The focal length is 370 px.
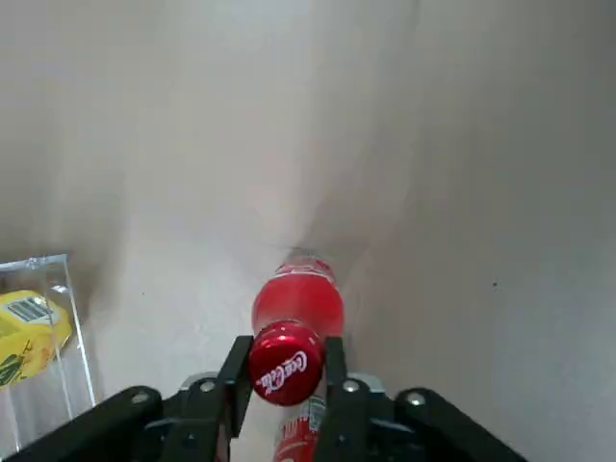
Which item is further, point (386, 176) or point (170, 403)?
point (386, 176)

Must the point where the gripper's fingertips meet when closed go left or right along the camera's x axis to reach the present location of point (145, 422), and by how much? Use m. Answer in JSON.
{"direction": "left", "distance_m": 0.036}

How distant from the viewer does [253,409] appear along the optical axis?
326 millimetres

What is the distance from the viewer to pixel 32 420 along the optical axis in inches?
13.10

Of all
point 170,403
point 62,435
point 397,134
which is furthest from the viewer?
point 397,134

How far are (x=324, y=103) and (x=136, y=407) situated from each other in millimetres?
269

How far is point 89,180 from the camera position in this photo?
1.048ft

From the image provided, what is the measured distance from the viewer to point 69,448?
0.084 metres

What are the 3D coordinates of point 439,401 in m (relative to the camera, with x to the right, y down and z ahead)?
(0.035, 0.045, 0.101)

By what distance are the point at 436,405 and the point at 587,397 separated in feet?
1.024

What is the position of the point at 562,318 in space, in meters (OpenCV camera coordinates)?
(0.214, 0.069, 0.313)

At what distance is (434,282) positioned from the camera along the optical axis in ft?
1.034

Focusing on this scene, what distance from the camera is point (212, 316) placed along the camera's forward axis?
323 mm

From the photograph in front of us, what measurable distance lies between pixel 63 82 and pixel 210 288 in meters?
0.216

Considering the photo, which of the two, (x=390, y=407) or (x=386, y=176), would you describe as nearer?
(x=390, y=407)

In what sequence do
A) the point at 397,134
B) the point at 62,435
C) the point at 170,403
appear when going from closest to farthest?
1. the point at 62,435
2. the point at 170,403
3. the point at 397,134

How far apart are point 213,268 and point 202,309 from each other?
3.7 centimetres

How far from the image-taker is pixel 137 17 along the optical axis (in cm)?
31.0

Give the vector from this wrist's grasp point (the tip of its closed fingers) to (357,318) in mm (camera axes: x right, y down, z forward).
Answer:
(49, 19, 163)

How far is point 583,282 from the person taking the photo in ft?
1.021

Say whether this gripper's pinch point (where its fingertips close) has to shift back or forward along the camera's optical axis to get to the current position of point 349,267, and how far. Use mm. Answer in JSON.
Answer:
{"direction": "forward", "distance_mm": 161}

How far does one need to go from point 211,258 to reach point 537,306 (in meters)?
0.280

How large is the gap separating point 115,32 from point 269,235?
21.5cm

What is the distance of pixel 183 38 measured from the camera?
31.0 cm

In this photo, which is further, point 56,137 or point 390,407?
point 56,137

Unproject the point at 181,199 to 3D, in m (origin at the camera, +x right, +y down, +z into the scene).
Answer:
(-0.109, -0.031, 0.318)

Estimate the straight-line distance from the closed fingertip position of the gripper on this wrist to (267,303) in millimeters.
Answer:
32
